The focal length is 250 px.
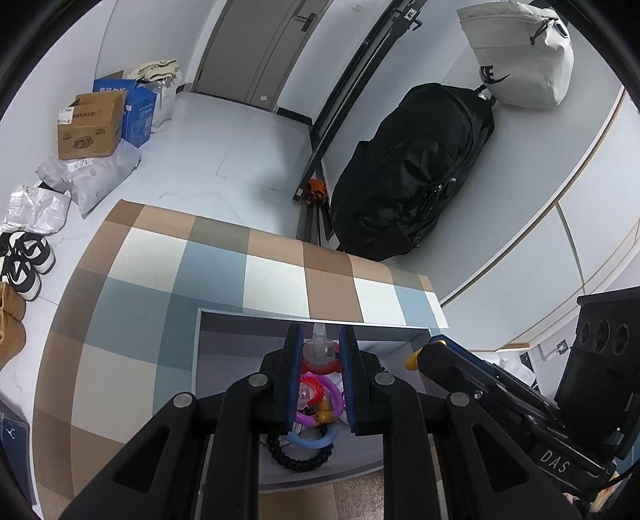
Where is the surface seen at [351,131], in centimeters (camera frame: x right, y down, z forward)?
(15.9, -69.5, 105.9)

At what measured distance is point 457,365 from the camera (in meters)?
0.104

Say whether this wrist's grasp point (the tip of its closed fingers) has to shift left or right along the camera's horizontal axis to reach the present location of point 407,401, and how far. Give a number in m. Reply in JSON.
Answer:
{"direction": "right", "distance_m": 0.027}

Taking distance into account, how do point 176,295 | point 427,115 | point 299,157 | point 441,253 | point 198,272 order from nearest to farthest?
point 176,295 → point 198,272 → point 427,115 → point 441,253 → point 299,157

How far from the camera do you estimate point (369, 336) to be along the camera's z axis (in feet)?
0.598

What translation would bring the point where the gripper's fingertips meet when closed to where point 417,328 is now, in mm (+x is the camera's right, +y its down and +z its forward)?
(81, 11, 59)

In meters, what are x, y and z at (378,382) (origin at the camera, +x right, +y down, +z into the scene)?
(0.020, 0.036, 0.075)

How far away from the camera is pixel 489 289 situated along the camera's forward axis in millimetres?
447

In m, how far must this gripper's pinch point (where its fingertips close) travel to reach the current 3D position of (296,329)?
0.026

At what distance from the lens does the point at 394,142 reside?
42.9cm

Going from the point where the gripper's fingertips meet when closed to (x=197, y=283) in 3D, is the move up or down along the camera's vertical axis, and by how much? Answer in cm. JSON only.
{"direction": "up", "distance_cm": 2.6}

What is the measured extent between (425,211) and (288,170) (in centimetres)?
106.4

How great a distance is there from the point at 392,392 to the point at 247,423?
0.045 meters

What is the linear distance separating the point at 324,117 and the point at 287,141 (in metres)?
0.488

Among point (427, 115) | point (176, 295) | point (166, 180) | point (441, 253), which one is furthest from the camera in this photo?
point (166, 180)

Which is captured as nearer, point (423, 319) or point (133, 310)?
point (133, 310)

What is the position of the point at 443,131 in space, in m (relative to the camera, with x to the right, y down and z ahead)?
(0.214, -0.244, 0.337)

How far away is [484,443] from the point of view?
0.152 ft

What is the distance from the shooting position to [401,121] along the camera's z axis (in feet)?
1.389

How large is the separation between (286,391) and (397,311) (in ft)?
0.797

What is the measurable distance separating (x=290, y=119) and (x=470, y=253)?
2.243 m

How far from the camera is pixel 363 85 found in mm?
697

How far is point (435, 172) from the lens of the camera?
0.378 metres

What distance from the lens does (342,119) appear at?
812 mm

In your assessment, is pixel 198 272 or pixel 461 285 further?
pixel 461 285

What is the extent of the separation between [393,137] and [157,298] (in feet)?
1.608

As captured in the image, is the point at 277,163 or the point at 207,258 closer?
the point at 207,258
